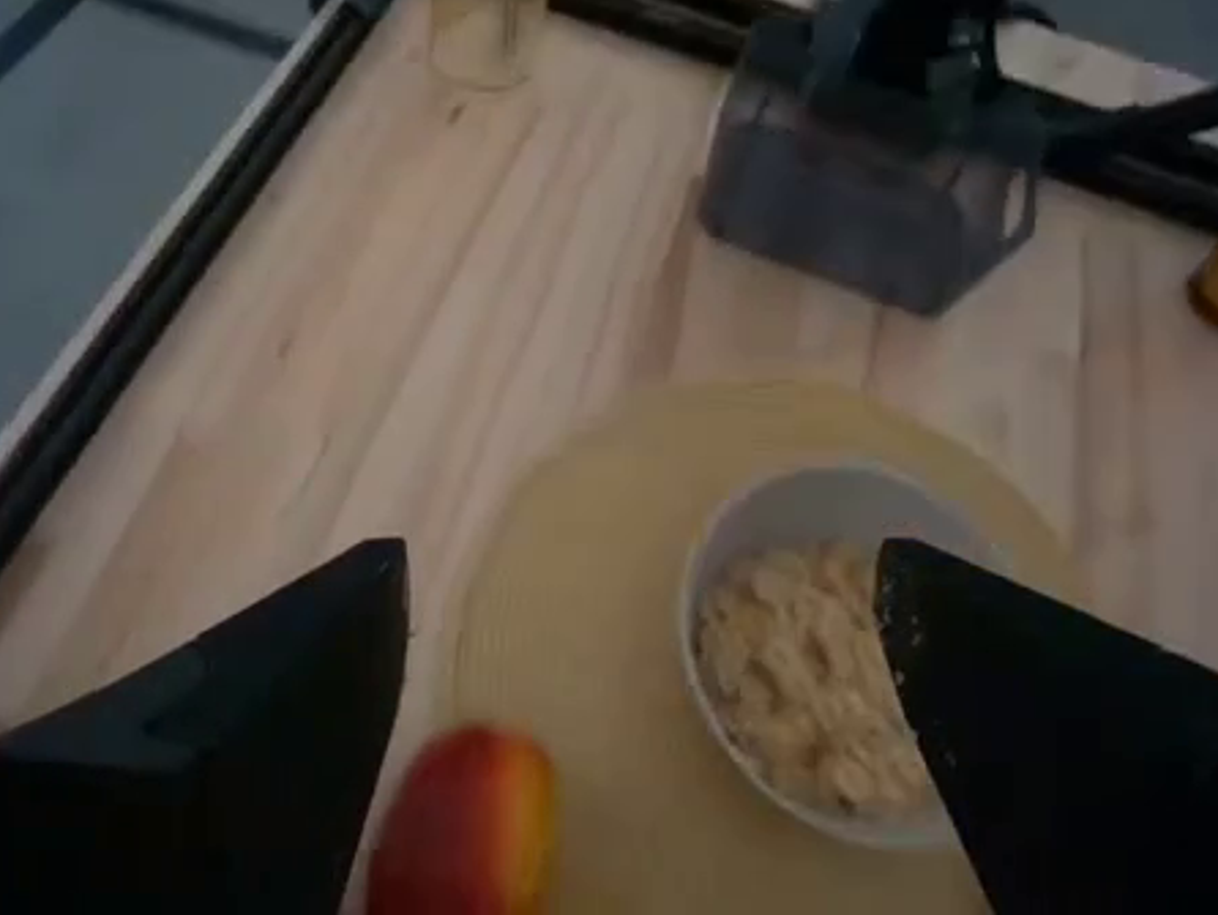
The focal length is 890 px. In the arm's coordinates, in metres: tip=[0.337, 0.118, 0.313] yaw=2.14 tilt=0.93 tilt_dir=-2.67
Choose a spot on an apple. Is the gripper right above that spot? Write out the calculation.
Apple: pixel (462, 820)
Spot straight below the gripper: (528, 863)
Offset right in the picture ≈ -0.025 m
Offset up in the picture ≈ 0.013 m
Picture right, in the arm's axes = (cos(yaw), sin(yaw)) = (cos(2.14), sin(2.14)) = (-0.539, 0.842)
Picture up, in the arm's axes = (-sin(yaw), cos(yaw)) = (-0.842, -0.539)
Move = offset right × picture right + offset up × picture up = -0.025 × (-0.539, 0.842) + 0.013 × (-0.842, -0.539) = (0.003, -0.028) m
Goal = tip + move = (0.337, 0.118) + (0.003, -0.028) = (0.340, 0.090) m
Length of the move = √(0.003² + (-0.028)²) = 0.028 m
Lined up (within 0.02 m)? 0.028 ≥ 0.02, so no
